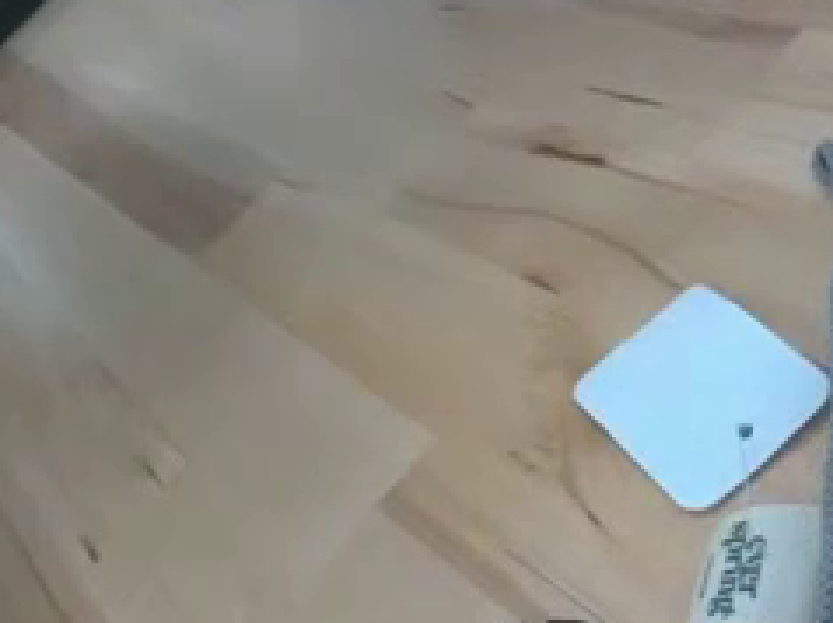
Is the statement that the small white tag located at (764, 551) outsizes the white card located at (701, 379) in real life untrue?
Yes.
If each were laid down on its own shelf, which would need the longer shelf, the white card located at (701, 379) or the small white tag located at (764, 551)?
The white card.
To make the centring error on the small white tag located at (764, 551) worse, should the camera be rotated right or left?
Left.
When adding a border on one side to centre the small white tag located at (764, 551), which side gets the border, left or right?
Right.
